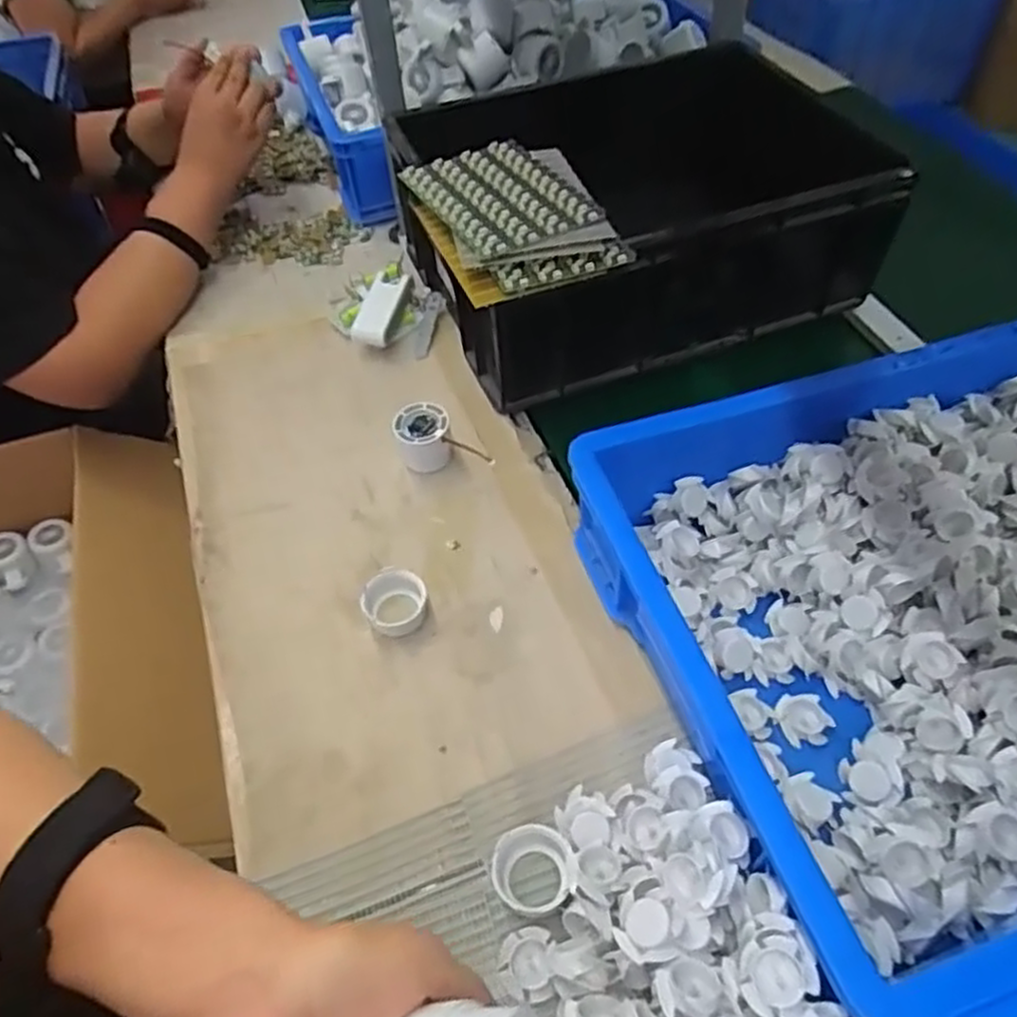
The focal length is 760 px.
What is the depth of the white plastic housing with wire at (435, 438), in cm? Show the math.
Opposite edges: (394, 417), (494, 462)
Actual size ~ 10.8 cm
Size in the image = sqrt((494 - 394)**2 + (462 - 417)**2) = 110 px
Distance = focal length * actual size / size in the image = 760 * 10.8 / 110 = 74.6 cm
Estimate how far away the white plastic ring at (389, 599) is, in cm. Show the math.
Opposite edges: (393, 568), (393, 638)
Actual size ~ 5.9 cm
Size in the image = 638 - 568 = 70 px
Distance = focal length * actual size / size in the image = 760 * 5.9 / 70 = 64.1 cm
